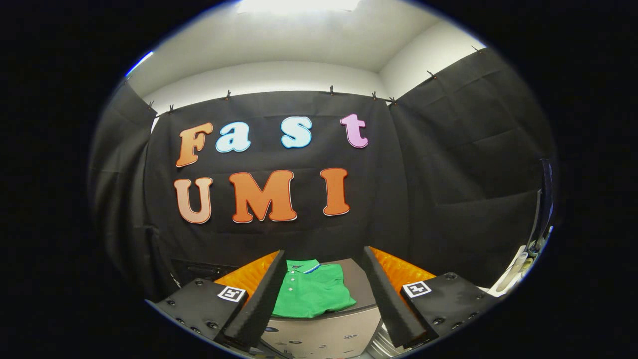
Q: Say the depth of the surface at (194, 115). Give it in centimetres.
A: 87.4
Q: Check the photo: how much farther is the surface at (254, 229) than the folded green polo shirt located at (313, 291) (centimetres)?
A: 51.5
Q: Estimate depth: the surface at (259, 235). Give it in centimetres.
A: 84.7
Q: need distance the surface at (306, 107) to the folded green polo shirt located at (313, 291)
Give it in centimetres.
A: 117.9
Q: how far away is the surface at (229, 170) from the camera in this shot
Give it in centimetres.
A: 85.7
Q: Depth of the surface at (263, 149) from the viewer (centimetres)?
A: 92.3
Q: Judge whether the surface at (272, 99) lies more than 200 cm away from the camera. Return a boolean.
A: False
